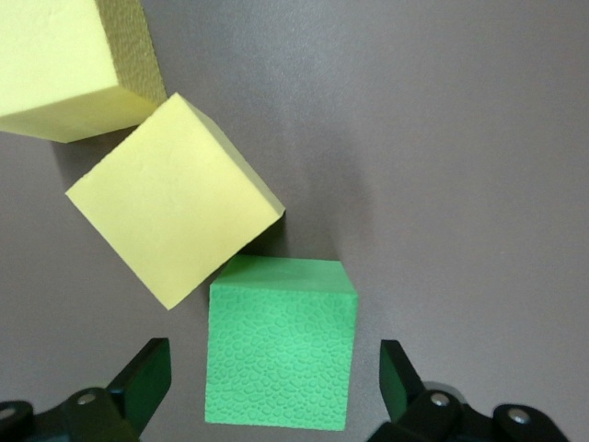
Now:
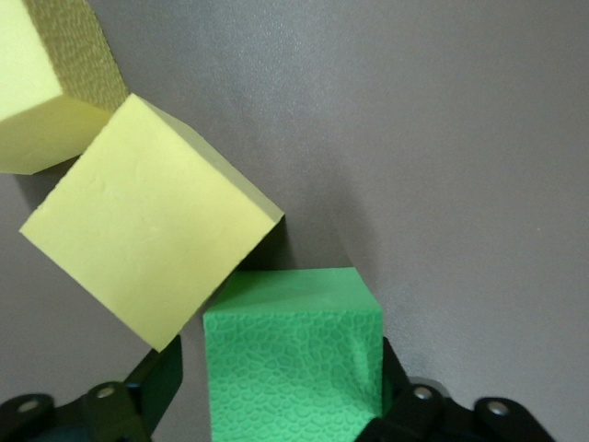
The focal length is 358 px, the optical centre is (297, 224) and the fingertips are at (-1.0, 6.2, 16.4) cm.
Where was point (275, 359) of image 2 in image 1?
[266, 328]
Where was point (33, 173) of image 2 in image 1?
[68, 142]
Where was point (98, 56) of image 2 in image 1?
[143, 50]
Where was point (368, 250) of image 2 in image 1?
[354, 249]
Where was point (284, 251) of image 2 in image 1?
[281, 242]
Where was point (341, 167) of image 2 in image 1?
[340, 175]
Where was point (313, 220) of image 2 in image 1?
[309, 218]
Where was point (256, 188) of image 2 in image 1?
[264, 183]
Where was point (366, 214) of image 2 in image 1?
[357, 217]
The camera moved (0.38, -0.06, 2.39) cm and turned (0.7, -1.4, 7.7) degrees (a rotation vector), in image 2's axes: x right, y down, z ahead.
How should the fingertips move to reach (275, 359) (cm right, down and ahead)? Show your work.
Same point in image 1: (266, 328)
Lens distortion: small
With the camera's turn undone = (266, 328) rotated by (-0.7, 1.4, -7.7) degrees = (289, 335)
Parallax in y = 335 - 359 = -24 px
Pixels from centre = 335 - 224 = 111 px
Depth = (focal length × move down - pixels from centre × move ahead) / parallax = (358 × (-0.06) - 111 × 2.39) / (-24) = (-21.48 - 265.29) / (-24) = -286.77 / (-24) = 11.9 cm
Right of the camera = (x - centre x) × depth / focal length = (275 - 297) × 11.9 / 358 = -0.7 cm
Down from the camera = (y - centre y) × depth / focal length = (359 - 224) × 11.9 / 358 = 4.5 cm
From the fingertips = (right, down, depth) - fingertips = (-0.7, 4.5, 11.9) - (-1.0, 6.2, 16.4) = (0.3, -1.7, -4.5) cm
Is that point where the fingertips would close? no
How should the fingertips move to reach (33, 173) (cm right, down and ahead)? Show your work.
Same point in image 1: (68, 142)
Lens distortion: small
With the camera's turn undone = (68, 142) rotated by (-0.7, 1.4, -7.7) degrees = (72, 178)
Parallax in x = 72 - 33 = 39 px
Pixels from centre = 72 - 297 = -225 px
Depth = (focal length × move right - pixels from centre × move ahead) / parallax = (358 × 0.38 - (-225) × 2.39) / 39 = (136.04 - (-537.75)) / 39 = 673.79 / 39 = 17.3 cm
Right of the camera = (x - centre x) × depth / focal length = (33 - 297) × 17.3 / 358 = -12.8 cm
Down from the camera = (y - centre y) × depth / focal length = (173 - 224) × 17.3 / 358 = -2.5 cm
From the fingertips = (right, down, depth) - fingertips = (-12.8, -2.5, 17.3) - (-1.0, 6.2, 16.4) = (-11.8, -8.7, 0.9) cm
Is that point where the fingertips would close? no
